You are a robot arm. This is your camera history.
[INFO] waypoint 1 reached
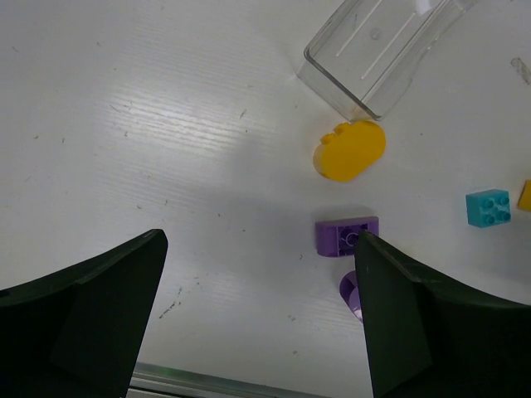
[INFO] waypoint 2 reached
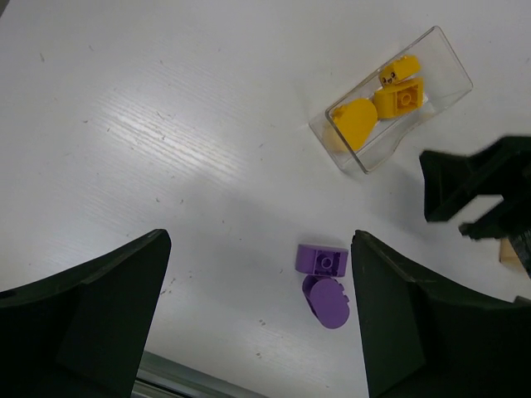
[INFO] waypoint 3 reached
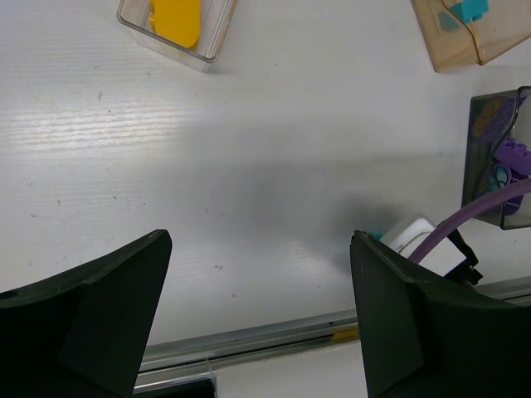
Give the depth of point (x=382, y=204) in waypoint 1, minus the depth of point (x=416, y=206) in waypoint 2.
-9.4 cm

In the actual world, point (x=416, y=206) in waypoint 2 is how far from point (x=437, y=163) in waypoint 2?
13.9 cm

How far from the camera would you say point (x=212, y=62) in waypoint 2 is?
36.0 cm

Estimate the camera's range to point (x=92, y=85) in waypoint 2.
33.9 cm

